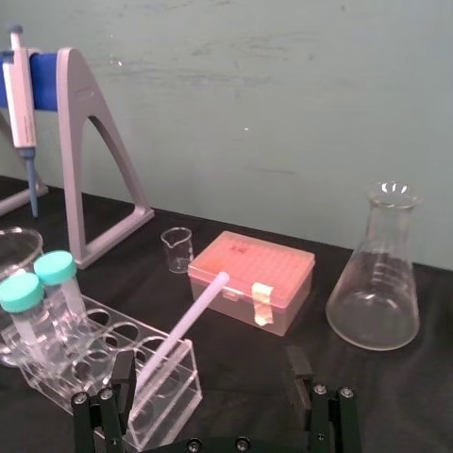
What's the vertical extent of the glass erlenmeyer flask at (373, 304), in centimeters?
14.7

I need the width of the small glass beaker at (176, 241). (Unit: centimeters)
3.4

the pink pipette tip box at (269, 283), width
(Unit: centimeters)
12.5

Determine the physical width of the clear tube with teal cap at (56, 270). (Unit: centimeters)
2.9

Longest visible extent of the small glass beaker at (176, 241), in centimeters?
5.9

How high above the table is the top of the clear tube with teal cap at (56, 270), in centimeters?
12.2

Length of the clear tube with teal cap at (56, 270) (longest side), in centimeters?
7.6

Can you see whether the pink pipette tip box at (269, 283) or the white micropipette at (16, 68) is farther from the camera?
white micropipette

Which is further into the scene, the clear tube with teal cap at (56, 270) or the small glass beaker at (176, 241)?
small glass beaker

